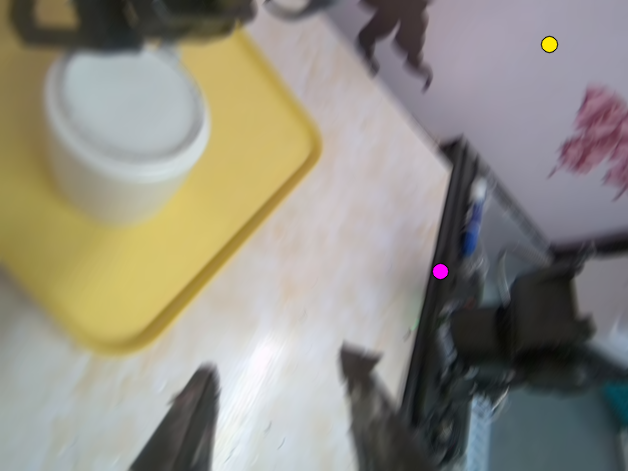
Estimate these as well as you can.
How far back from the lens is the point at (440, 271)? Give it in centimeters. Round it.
43 centimetres.
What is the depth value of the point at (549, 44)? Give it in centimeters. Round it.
43 centimetres.
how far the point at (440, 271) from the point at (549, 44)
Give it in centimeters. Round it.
31 centimetres.
